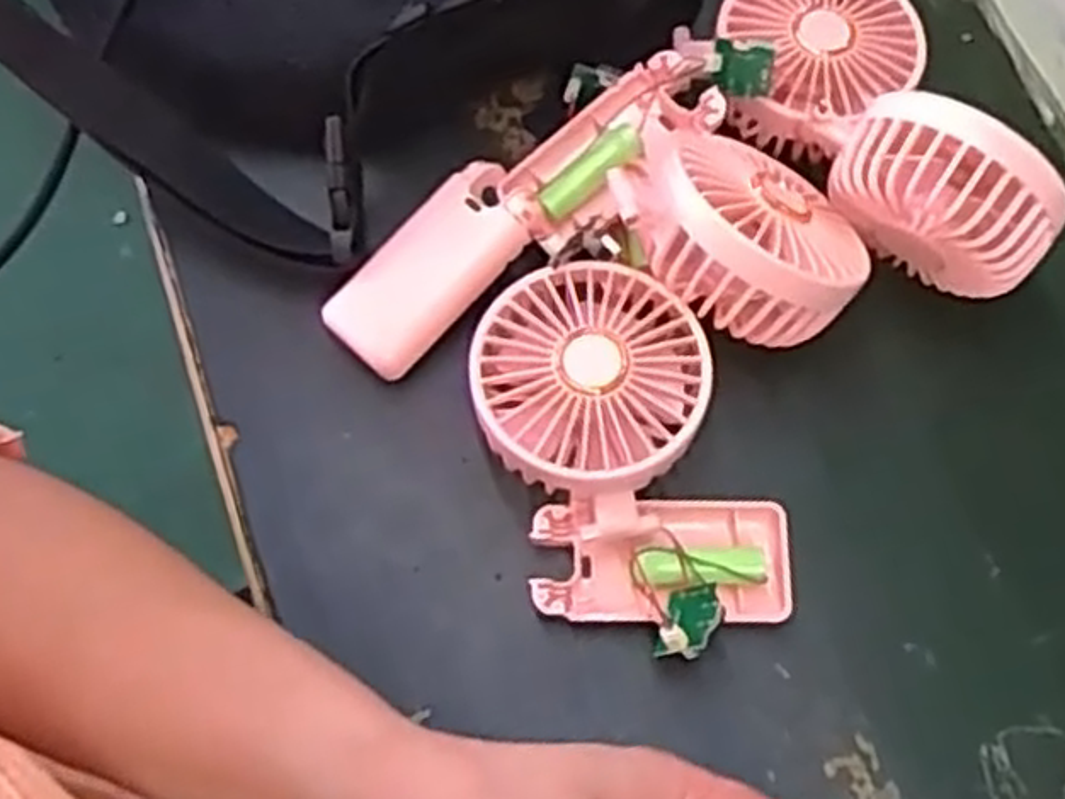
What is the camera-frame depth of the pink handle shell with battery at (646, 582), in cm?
42.4
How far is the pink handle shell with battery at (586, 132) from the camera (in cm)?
47.8
